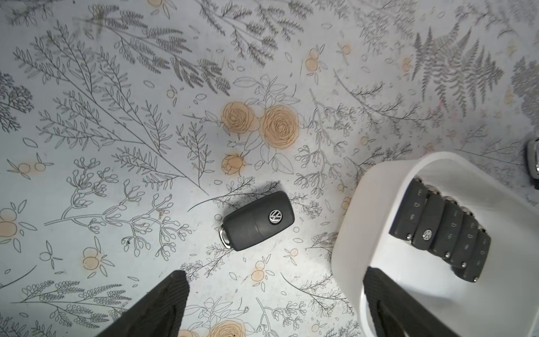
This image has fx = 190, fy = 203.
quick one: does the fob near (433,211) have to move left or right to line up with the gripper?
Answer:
left
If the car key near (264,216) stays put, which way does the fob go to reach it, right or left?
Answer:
left
